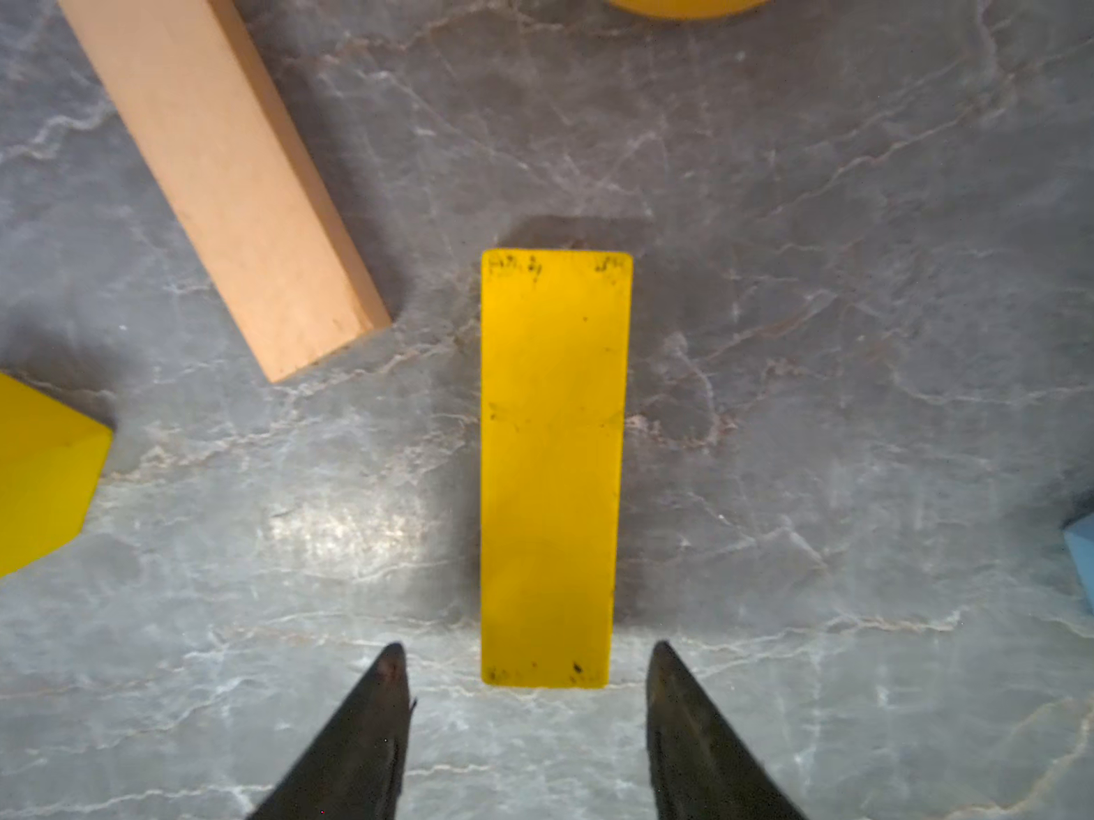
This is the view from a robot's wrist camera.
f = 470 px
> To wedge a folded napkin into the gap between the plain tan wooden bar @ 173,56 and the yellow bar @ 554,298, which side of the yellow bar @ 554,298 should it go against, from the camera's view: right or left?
Left
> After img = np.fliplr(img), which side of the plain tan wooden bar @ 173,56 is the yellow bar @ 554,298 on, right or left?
Left
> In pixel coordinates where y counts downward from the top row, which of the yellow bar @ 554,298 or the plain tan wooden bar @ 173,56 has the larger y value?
The yellow bar
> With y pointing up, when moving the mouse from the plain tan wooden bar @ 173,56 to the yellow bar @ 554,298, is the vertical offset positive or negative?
Negative
